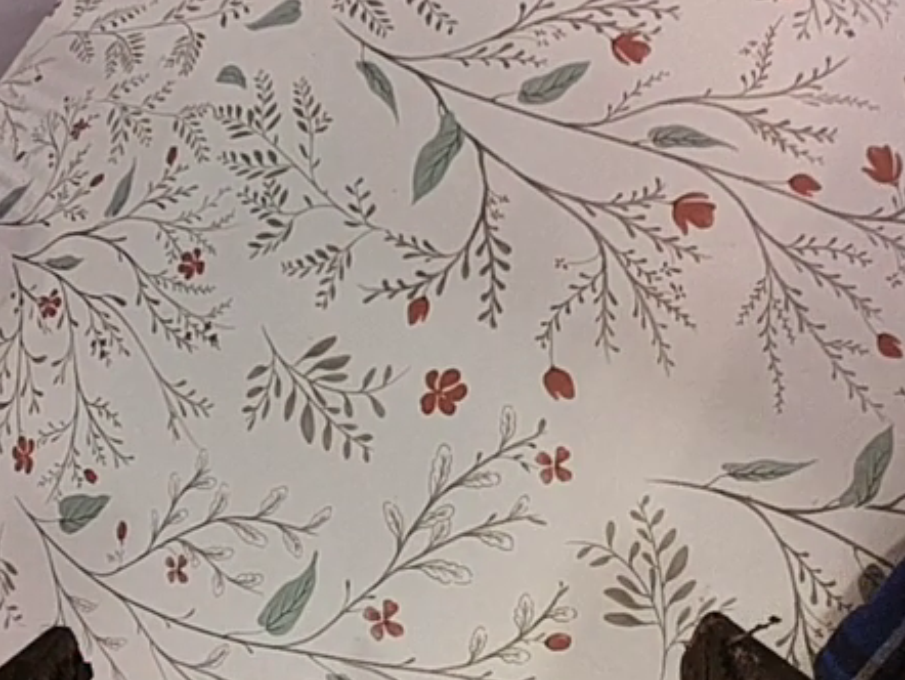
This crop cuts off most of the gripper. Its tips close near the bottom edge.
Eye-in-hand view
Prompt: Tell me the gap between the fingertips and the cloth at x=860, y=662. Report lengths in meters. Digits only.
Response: 0.132

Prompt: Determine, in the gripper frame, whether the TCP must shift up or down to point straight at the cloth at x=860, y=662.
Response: down

